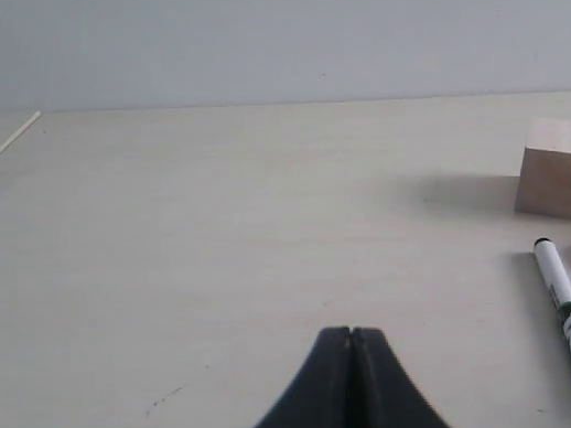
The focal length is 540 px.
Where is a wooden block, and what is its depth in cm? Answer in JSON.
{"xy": [564, 160], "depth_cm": 42.5}
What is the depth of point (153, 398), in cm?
32.0
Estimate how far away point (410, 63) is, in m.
0.644
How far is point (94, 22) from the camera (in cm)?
60.5
